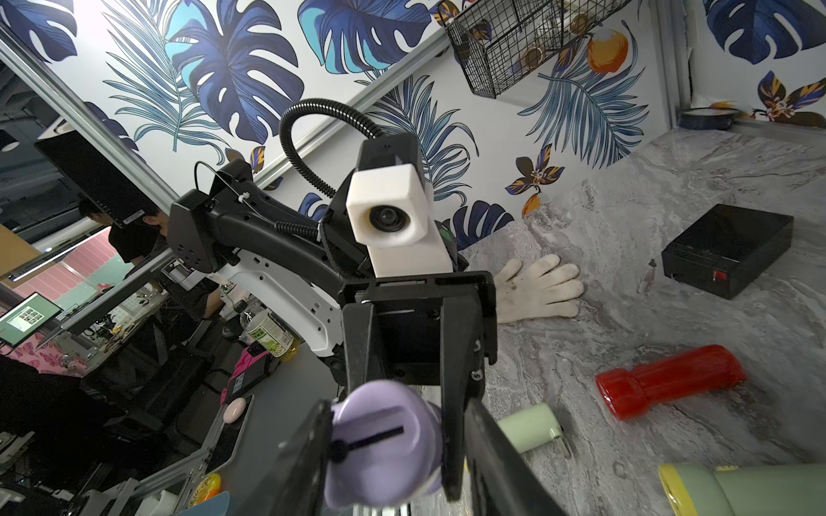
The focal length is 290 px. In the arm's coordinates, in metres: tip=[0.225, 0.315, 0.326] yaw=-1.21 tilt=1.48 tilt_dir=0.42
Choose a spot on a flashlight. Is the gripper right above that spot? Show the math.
Flashlight: at (380, 442)
Spot straight below the gripper: (404, 420)
Offset right in the image: about -0.010 m
Offset up in the image: about -0.004 m
Image right, in the arm's axes = (cos(yaw), sin(yaw)) = (cos(-1.21), sin(-1.21)) = (0.353, -0.936)
Image up, in the arm's axes = (-sin(yaw), cos(yaw)) = (0.936, 0.353)
Move = offset right * image right + offset up * image up = -0.010 * (0.353, -0.936) + (-0.004) * (0.936, 0.353) = (-0.007, 0.008) m
Goal = tip + move = (0.225, 0.315) + (-0.007, 0.008) = (0.218, 0.323) m
Distance to move = sqrt((-0.007)^2 + 0.008^2) = 0.011 m
Lined up (within 0.02 m)? 0.011 < 0.02, so yes
